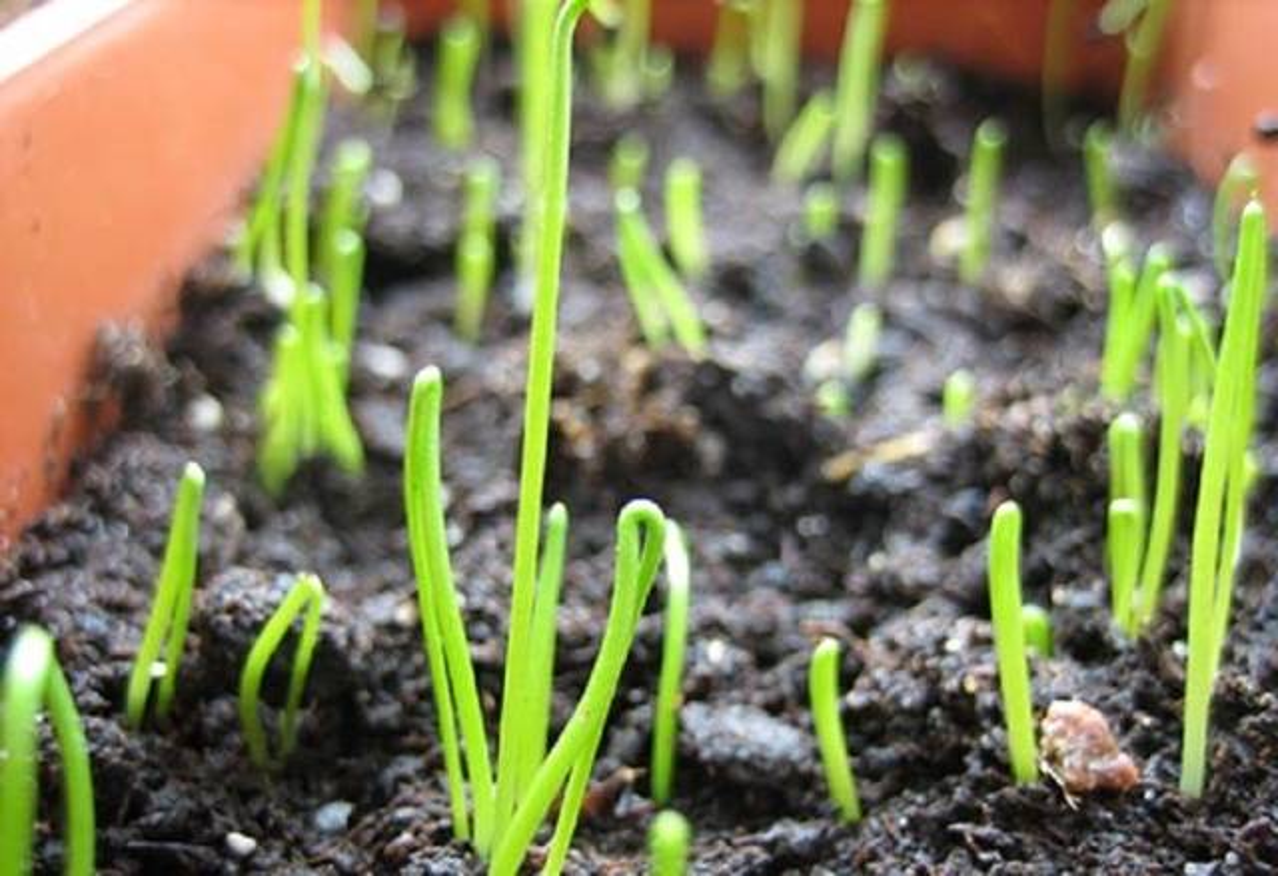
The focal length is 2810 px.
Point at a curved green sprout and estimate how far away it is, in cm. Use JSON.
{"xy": [1221, 493], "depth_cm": 18.1}
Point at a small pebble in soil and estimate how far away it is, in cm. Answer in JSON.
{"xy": [1085, 751], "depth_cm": 19.0}
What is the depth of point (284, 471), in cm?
23.1
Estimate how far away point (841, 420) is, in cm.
24.1
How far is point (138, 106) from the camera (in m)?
0.23
